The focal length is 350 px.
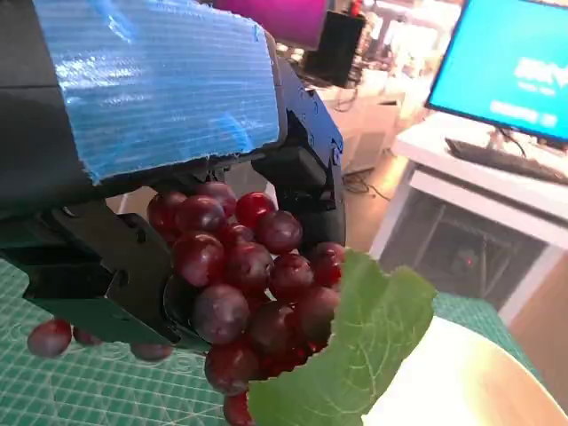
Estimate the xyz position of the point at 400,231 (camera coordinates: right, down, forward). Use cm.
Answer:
(53.6, 7.3, 158.1)

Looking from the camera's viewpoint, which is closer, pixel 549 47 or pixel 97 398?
pixel 97 398

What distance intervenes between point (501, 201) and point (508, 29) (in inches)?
20.42

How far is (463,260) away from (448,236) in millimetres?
124

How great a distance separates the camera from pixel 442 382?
0.33 meters

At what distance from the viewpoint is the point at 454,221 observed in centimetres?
147.1

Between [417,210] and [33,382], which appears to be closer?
[33,382]

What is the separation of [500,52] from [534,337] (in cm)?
134.2

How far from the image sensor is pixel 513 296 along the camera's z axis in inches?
55.27

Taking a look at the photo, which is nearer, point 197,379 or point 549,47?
point 197,379

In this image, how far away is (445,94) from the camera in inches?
45.40

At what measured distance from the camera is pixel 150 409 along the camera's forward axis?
0.798 ft

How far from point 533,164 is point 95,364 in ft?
4.55

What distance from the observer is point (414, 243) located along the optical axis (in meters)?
1.58

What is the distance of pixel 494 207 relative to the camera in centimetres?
108.5

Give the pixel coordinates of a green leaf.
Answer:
(365, 356)

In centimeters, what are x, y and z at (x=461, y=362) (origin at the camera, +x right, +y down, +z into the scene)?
(17.0, 14.1, 33.0)

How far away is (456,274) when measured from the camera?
1548 millimetres
